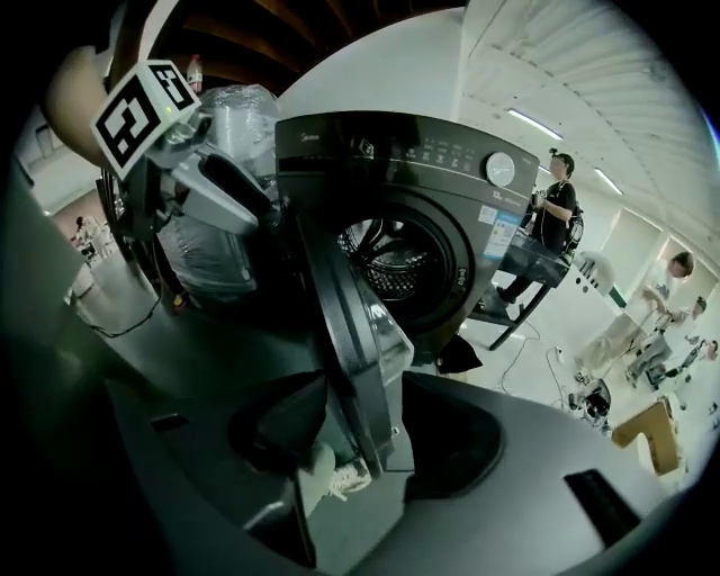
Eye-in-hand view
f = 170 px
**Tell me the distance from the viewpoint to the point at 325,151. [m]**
0.292 meters.

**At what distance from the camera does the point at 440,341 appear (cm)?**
Depth: 59.6 centimeters.

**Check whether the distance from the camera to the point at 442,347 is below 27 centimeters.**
No

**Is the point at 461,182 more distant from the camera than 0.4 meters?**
No

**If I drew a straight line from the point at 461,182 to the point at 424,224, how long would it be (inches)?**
About 4.6 inches, straight-line.

